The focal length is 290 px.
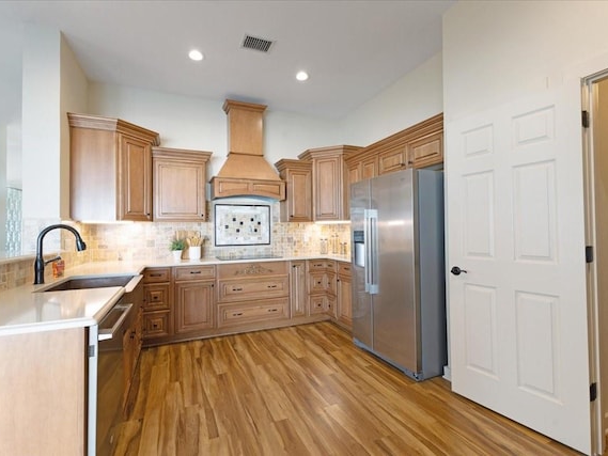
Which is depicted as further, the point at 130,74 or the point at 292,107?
the point at 292,107

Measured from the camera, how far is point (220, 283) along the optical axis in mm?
3477

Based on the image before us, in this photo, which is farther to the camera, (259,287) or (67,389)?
(259,287)

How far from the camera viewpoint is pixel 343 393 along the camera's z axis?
2.27 m

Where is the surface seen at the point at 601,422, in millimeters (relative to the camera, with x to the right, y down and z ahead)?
(1621, 1062, 1657)

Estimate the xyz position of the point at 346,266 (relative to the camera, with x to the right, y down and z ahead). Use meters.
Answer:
(0.52, 0.47, 3.62)

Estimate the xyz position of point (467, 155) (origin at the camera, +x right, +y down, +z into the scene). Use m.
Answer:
(1.19, -0.53, 2.19)

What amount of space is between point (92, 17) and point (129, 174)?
4.54 ft

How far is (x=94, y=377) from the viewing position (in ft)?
4.03

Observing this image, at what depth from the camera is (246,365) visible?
2715mm

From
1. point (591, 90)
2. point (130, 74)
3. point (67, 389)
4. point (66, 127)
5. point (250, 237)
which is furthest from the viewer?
point (250, 237)

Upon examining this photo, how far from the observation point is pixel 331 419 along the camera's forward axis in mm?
1960

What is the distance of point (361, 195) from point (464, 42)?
150cm

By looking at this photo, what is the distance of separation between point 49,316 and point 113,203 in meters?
2.07

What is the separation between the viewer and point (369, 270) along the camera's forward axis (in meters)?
2.94

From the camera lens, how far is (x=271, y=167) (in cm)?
425

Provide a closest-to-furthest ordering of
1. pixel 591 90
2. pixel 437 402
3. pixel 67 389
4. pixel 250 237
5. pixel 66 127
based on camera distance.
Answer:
pixel 67 389 < pixel 591 90 < pixel 437 402 < pixel 66 127 < pixel 250 237

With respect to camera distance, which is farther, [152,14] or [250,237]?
[250,237]

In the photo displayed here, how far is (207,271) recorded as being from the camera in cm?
342

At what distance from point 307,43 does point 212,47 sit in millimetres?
939

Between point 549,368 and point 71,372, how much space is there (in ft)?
8.12

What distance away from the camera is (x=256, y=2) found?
2329 millimetres

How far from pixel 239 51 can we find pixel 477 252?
2.84m
